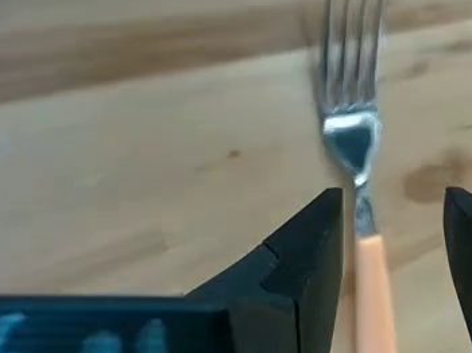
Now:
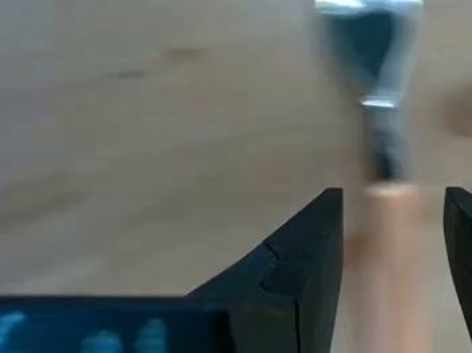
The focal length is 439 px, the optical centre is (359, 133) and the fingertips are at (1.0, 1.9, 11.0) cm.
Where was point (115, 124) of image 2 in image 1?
[191, 199]
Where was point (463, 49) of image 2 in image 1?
[416, 142]
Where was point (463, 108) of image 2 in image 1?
[419, 182]
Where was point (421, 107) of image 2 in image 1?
[387, 184]
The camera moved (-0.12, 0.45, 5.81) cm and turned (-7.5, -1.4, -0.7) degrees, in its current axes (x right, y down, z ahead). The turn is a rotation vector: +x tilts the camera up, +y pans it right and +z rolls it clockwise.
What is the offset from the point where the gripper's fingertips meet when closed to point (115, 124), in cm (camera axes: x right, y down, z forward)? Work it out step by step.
In image 1: (191, 199)
Lens distortion: small
With the camera's turn undone = (191, 199) rotated by (7.5, 1.4, 0.7) degrees = (204, 139)
Disparity in x = 204 - 115 = 89 px
Pixels from centre = 204 - 359 = -155 px
Depth = (focal length * move right - pixels from centre * move ahead) / disparity = (439 * (-0.12) - (-155) * 5.81) / 89 = (-52.68 - (-900.55)) / 89 = 847.87 / 89 = 9.5 cm
Right of the camera = (x - centre x) * depth / focal length = (115 - 359) * 9.5 / 439 = -5.3 cm
Down from the camera = (y - centre y) * depth / focal length = (124 - 133) * 9.5 / 439 = -0.2 cm
From the fingertips = (right, down, depth) - fingertips = (-5.3, -0.2, 9.5) - (1.0, 1.9, 11.0) = (-6.3, -2.1, -1.5) cm
Would the fingertips close on that exact spot? no
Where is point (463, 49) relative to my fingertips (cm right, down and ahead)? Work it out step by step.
In image 1: (416, 142)
Lens distortion: small
With the camera's turn undone = (416, 142) rotated by (7.5, 1.4, 0.7) degrees = (428, 85)
Disparity in y = 85 - 49 = 36 px
Pixels from centre = 85 - 133 = -48 px
Depth = (focal length * move down - pixels from centre * move ahead) / disparity = (439 * 0.45 - (-48) * 5.81) / 36 = (197.55 - (-278.88)) / 36 = 476.43 / 36 = 13.2 cm
Right of the camera = (x - centre x) * depth / focal length = (463 - 359) * 13.2 / 439 = 3.1 cm
Down from the camera = (y - centre y) * depth / focal length = (49 - 133) * 13.2 / 439 = -2.5 cm
From the fingertips = (right, down, depth) - fingertips = (3.1, -2.5, 13.2) - (1.0, 1.9, 11.0) = (2.1, -4.4, 2.2) cm
Would the fingertips close on that exact spot? no
